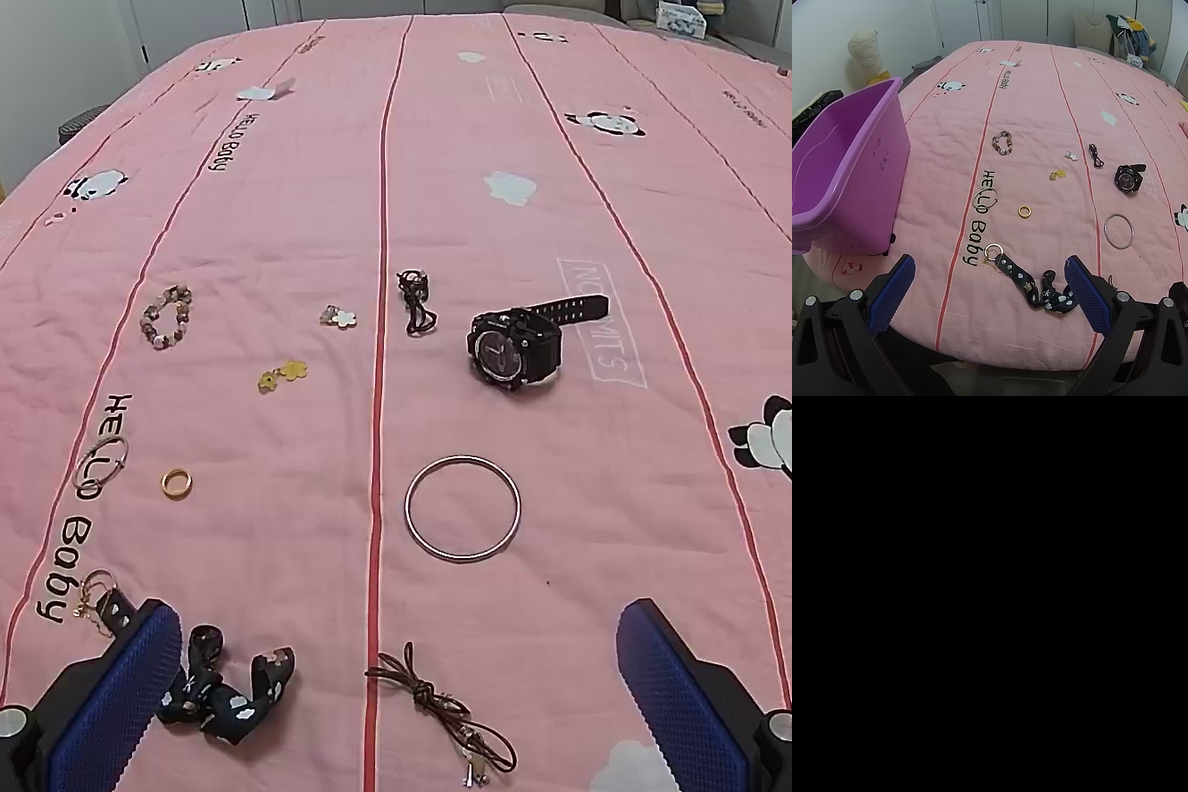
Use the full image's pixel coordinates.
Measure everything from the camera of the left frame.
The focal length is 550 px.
**Question:** How much distance separates the camera from point (754, 747)?
a) 0.240 meters
b) 0.057 meters
c) 0.494 meters
d) 0.116 meters
**Answer:** b)

**Question:** What is the true 3D distance from point (761, 349) to the pink quilted bed located at (574, 413)?
a) 0.210 meters
b) 0.112 meters
**Answer:** a)

**Question:** what is the distance from camera to the pink quilted bed located at (574, 413) minus the distance to point (379, 696)
a) 0.198 meters
b) 0.116 meters
c) 0.339 meters
**Answer:** b)

